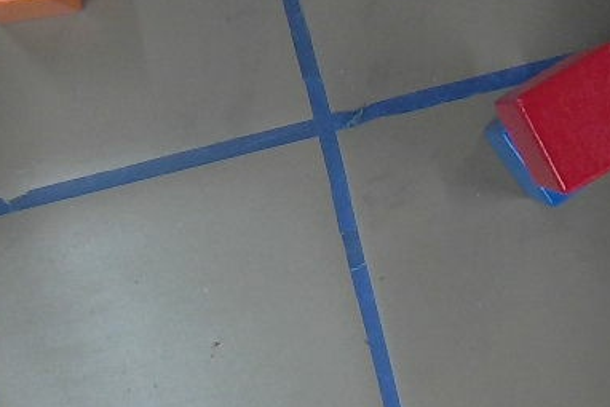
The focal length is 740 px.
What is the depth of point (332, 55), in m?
0.411
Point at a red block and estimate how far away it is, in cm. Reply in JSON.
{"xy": [578, 118], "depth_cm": 32.9}
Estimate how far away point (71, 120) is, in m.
0.419
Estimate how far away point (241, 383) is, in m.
0.450
